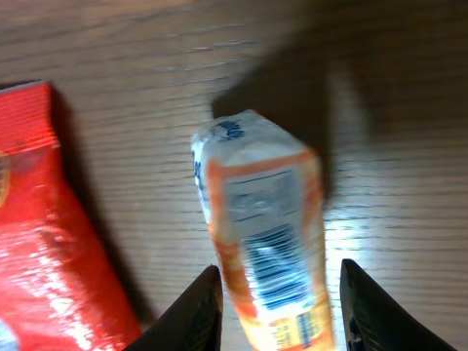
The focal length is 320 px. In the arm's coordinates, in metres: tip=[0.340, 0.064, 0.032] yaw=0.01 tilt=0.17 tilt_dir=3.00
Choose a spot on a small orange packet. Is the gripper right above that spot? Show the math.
Small orange packet: at (261, 224)
Spot straight below the gripper: (272, 290)
Error right in the picture ≈ -0.003 m
Error up in the picture ≈ 0.023 m
Picture right, in the arm's axes = (cos(yaw), sin(yaw)) = (cos(0.01), sin(0.01)) = (1.000, 0.010)
Picture up, in the arm's axes = (-sin(yaw), cos(yaw)) = (-0.010, 1.000)
Move = error right · picture right + error up · picture up = -0.003 · (1.000, 0.010) + 0.023 · (-0.010, 1.000) = (-0.003, 0.023) m
Target = tip + move = (0.340, 0.064) + (-0.003, 0.023) = (0.337, 0.087) m
Length of the move = √((-0.003)² + 0.023²) = 0.023 m
Lined up (within 0.02 m)? 0.023 ≥ 0.02, so no
